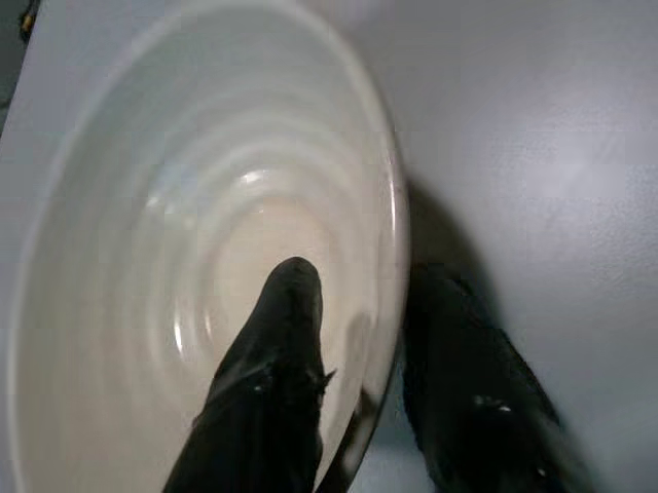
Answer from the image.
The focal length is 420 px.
Prompt: Estimate, in the real 3D scene, the distance from the surface at (x=559, y=165) to the surface at (x=97, y=227). (Unit: inches)
Response: 6.5

Prompt: Estimate, in the real 3D scene, the distance from the surface at (x=139, y=115) to the surface at (x=156, y=282). (Unit: inches)
Response: 2.6

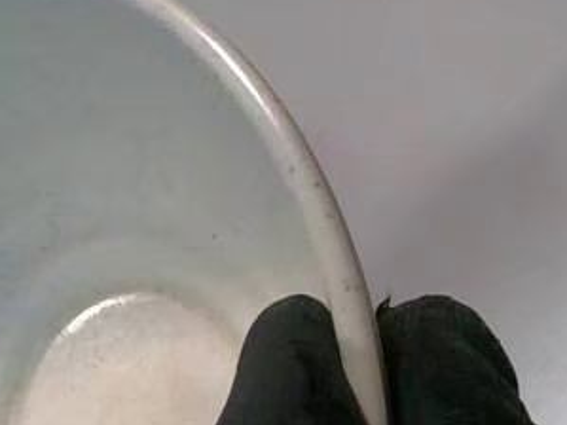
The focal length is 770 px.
Prompt: Estimate, in the real 3D scene, the distance from the surface at (x=10, y=306) to the surface at (x=182, y=332). (Unit: inches)
Response: 1.7

Prompt: Estimate, in the real 3D scene, the distance from the surface at (x=160, y=230) to the surface at (x=29, y=122). (Unit: inches)
Response: 1.2

